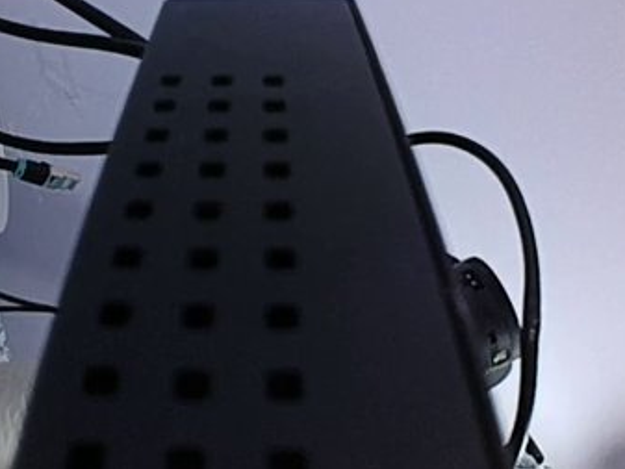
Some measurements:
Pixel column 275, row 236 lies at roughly 5.1 cm from the camera.
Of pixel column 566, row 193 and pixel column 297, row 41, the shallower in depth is pixel column 297, row 41.
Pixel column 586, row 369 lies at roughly 82.3 cm from the camera.
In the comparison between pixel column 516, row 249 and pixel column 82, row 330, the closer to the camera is pixel column 82, row 330.
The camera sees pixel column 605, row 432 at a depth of 84.7 cm.
